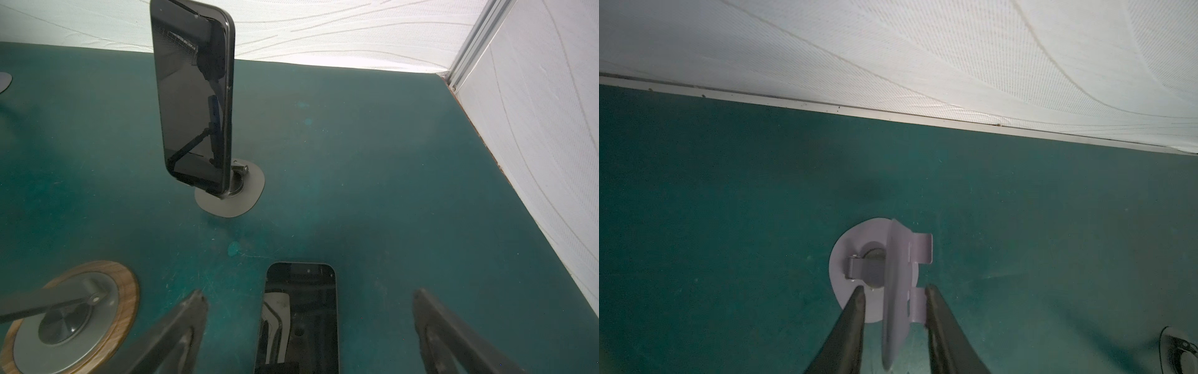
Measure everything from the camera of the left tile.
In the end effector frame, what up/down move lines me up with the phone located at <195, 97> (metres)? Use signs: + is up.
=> 0.067
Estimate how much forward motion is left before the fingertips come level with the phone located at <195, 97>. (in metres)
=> 0.129
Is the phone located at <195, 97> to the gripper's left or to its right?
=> left
